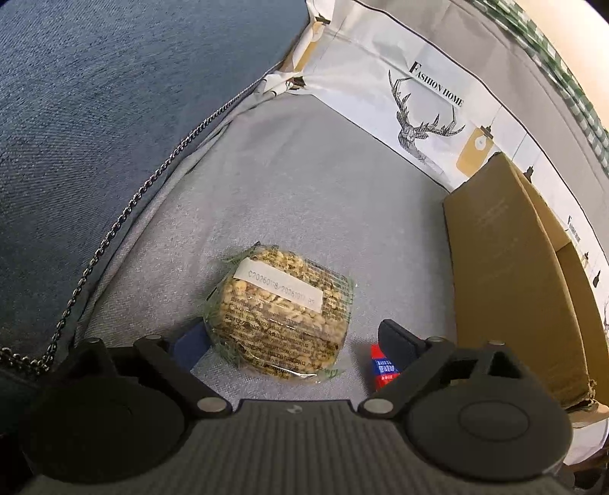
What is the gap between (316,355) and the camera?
133 millimetres

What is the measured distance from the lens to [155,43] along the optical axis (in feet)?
0.272

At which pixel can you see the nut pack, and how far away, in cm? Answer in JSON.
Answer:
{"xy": [280, 314], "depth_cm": 13.2}

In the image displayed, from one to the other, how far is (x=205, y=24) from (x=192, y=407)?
0.176 m

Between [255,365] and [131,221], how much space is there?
0.362ft

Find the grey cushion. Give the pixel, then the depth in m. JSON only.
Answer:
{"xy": [305, 183], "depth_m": 0.269}

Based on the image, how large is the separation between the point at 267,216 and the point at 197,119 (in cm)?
9.4

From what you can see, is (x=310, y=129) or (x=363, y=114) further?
(x=363, y=114)

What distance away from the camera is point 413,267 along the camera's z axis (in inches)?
10.88

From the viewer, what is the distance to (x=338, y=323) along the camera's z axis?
141mm

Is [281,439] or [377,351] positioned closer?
[281,439]

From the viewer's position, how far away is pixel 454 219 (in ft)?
1.156

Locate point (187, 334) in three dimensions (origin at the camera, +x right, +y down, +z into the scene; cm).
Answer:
(-4.7, 3.4, 11.1)

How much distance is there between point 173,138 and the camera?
0.154 m

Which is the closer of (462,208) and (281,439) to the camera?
(281,439)

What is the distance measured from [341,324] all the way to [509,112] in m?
0.639

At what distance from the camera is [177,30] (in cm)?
9.3

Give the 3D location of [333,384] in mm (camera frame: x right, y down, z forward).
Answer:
(24, 84, 170)

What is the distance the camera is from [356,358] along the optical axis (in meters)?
0.189
